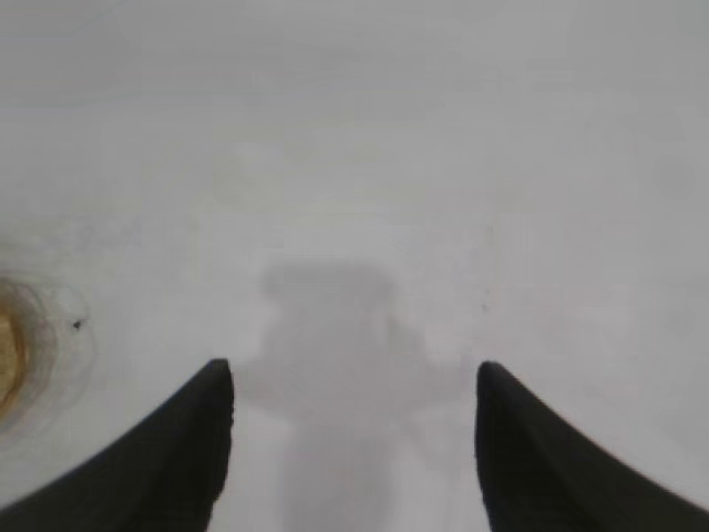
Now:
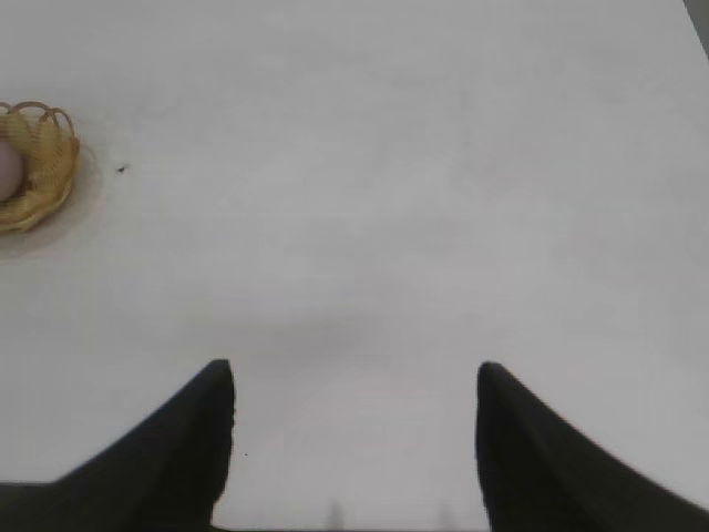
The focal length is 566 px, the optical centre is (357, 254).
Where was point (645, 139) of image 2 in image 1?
[661, 322]
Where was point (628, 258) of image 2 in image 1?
hidden
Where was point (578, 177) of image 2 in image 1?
[585, 374]
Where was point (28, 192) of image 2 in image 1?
out of view
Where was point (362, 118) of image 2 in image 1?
[358, 279]
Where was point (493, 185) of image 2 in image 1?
hidden
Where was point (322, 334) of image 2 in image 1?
out of view
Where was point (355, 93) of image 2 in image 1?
[350, 241]
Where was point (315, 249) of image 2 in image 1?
[307, 463]
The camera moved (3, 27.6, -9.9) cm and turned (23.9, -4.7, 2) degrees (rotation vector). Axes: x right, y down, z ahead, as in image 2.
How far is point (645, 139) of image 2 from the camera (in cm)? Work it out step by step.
Same point in image 1: (661, 322)
Lens distortion: small
Corrected for the turn = (661, 322) rotated by (-23.9, 4.7, -2) degrees = (786, 588)
Disparity in y = 588 - 139 = 449 px
Pixels from centre = 588 - 254 = 334 px
Depth = (focal length * move down - pixels from centre * move ahead) / disparity = (566 * 27.6 - 334 * (-9.9)) / 449 = (15621.6 - (-3306.6)) / 449 = 18928.2 / 449 = 42.2 cm
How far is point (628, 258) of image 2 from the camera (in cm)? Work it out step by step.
Same point in image 1: hidden, so can't triangulate
Estimated depth: about 37.1 cm
